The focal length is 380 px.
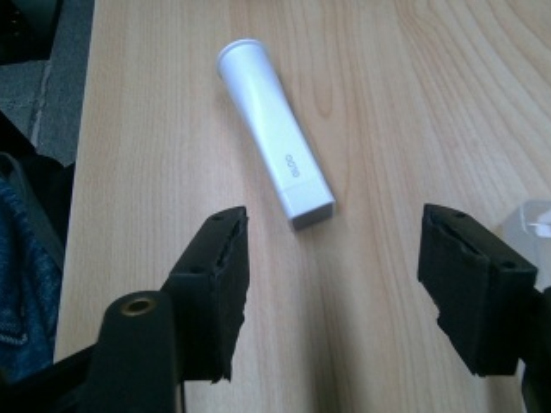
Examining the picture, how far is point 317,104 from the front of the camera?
18.2cm

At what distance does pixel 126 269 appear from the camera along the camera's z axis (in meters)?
0.166

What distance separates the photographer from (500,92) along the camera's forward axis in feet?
0.554

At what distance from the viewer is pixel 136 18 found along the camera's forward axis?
0.740 feet

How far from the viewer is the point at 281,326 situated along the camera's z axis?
146 mm

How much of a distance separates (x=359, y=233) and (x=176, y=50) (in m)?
0.143

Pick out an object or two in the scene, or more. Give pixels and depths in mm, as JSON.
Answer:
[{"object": "white tube", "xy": [279, 131], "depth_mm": 154}]

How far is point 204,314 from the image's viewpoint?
7.0 centimetres

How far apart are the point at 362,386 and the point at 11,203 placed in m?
0.251

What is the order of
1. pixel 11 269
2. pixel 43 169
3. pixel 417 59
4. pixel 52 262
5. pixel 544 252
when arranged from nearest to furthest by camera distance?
pixel 544 252 < pixel 417 59 < pixel 11 269 < pixel 52 262 < pixel 43 169

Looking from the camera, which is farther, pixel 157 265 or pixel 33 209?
pixel 33 209

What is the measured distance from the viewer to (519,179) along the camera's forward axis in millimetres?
152

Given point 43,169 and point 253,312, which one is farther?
point 43,169

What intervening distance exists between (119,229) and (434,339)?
5.52 inches

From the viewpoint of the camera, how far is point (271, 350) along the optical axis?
14.4cm

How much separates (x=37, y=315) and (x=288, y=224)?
0.145 metres

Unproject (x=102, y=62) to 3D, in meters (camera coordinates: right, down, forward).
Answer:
(-0.096, -0.080, 0.215)

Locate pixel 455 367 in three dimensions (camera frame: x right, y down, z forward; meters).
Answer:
(0.065, 0.058, 0.130)
